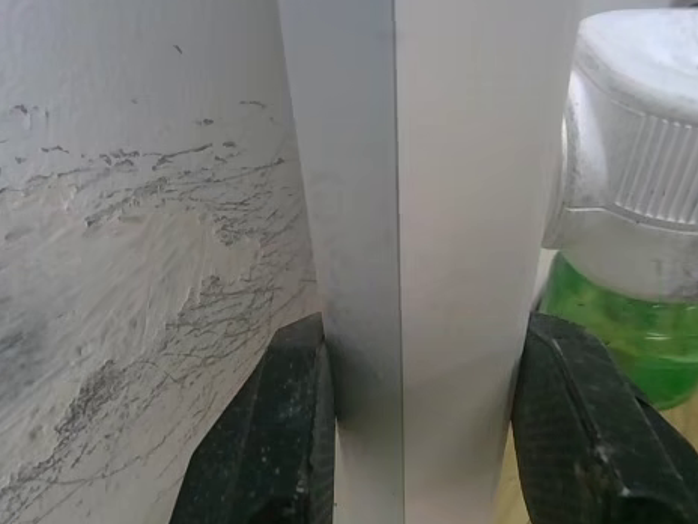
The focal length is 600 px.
**Between the spot at (527, 91) and the spot at (480, 395), which is nearer the lens?**
The spot at (527, 91), it seems.

**Does the gap between the lens and the spot at (146, 101) exceed 0.13 meters?**
No.

**camera to the spot at (214, 499) distance pls
Report lengths in m.**
Around 0.062 meters.

**Range to the spot at (274, 264), in m?**
Around 0.130 meters.

**depth of the spot at (45, 282)
Report lengths in m.**
Approximately 0.086 meters.

